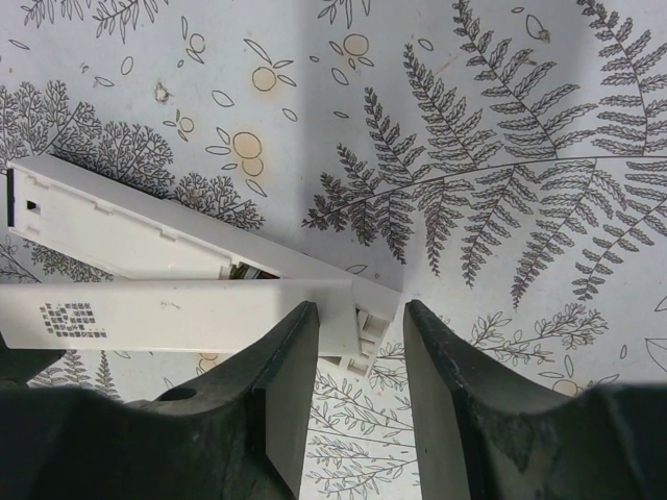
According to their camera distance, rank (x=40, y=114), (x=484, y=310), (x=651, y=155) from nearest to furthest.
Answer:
(x=651, y=155) < (x=484, y=310) < (x=40, y=114)

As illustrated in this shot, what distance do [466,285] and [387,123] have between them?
64mm

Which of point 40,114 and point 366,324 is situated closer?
point 366,324

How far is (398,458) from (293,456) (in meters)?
0.117

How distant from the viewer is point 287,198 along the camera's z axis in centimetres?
16.9

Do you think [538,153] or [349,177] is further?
[349,177]

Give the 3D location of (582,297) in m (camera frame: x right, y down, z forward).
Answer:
(0.087, 0.016, 0.151)

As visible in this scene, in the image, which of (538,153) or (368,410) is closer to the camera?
(538,153)

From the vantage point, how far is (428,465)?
0.308 ft

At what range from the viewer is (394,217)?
0.160 meters

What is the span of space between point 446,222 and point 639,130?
64mm

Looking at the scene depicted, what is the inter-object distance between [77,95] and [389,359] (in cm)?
15.9

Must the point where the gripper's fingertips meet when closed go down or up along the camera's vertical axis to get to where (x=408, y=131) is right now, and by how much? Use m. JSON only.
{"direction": "up", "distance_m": 0.059}

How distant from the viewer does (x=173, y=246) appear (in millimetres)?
161

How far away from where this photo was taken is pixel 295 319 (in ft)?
0.404

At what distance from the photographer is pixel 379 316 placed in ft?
0.508

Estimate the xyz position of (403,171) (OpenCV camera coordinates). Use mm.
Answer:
(24, -27, 153)

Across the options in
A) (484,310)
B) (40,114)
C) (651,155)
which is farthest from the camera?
(40,114)

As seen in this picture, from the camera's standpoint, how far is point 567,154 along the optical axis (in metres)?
0.137

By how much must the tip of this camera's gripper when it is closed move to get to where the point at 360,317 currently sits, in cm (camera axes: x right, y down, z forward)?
(0.0, 0.3, 0.6)

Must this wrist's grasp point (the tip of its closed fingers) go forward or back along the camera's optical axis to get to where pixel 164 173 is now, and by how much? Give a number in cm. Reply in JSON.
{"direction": "forward", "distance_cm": 3.1}

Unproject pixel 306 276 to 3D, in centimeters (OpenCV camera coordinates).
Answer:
(-0.9, 0.9, 15.9)

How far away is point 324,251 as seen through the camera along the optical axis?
0.565ft

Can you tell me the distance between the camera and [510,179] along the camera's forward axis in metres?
0.144

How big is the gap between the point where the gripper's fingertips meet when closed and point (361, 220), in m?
0.034

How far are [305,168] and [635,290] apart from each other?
0.397ft

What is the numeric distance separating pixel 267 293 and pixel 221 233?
1.24 inches
